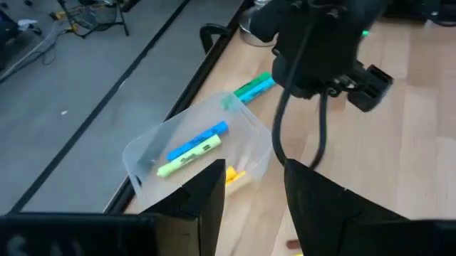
Lining up with the green marker @ column 165, row 171 — what's the left/right and up/down move for the gripper? [millimeters] To line the gripper up with the green marker @ column 165, row 171, it should move 120 mm left and 143 mm down.
How far is the blue marker @ column 219, row 129 displaced sideways from the gripper fingers? [millimeters] The lateral shift required before the jaws line up with the blue marker @ column 219, row 129 is 31 mm left.
Forward gap along the gripper's pointing direction between gripper tips and the blue marker @ column 219, row 129? [millimeters] The approach-axis offset between the TCP and the blue marker @ column 219, row 129 is 296 mm.
How far does the TCP still need to travel forward to reach the level of the green marker @ column 165, row 171? [millimeters] Looking down the gripper's axis, the fingertips are behind the green marker @ column 165, row 171 by 246 mm.
